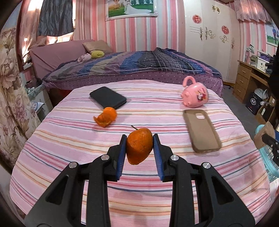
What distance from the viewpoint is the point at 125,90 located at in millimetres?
414

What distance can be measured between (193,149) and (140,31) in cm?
284.2

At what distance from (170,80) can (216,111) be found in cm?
60.4

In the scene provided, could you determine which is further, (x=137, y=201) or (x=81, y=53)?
(x=81, y=53)

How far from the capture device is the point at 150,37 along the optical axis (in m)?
2.229

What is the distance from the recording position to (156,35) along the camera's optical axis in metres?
2.170

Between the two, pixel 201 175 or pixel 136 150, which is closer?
pixel 201 175

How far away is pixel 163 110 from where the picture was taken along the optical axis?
31.7cm

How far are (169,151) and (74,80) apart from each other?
1119mm

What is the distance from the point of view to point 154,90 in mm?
401

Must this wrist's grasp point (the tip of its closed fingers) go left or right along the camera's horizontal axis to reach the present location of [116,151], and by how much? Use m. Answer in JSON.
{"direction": "left", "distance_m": 0.019}

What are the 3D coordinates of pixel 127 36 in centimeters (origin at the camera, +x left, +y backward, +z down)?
(32.0, -225.5, -189.1)

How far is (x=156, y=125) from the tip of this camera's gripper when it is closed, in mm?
144

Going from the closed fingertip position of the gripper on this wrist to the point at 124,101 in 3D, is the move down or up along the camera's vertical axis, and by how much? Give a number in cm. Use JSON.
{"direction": "up", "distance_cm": 6.8}

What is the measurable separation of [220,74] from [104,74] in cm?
108.7

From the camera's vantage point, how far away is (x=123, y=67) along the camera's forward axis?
34.62 inches

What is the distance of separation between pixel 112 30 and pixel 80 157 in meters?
3.006

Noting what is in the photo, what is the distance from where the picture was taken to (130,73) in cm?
84.5

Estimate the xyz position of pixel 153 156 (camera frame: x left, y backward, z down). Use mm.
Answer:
(-27, -192, 87)

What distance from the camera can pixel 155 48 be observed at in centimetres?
237.8

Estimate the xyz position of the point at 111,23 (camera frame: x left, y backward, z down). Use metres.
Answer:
(0.720, -2.046, -2.261)

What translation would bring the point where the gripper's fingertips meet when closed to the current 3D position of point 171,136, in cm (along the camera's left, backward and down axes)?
(-7.2, -10.3, 2.4)

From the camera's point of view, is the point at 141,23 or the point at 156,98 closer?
the point at 156,98

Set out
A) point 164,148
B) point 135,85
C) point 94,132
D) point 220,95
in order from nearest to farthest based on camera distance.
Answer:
point 164,148 < point 94,132 < point 135,85 < point 220,95

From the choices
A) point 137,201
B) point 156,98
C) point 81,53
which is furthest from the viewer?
point 81,53

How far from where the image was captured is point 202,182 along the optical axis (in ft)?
0.166

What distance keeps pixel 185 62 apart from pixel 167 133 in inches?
36.80
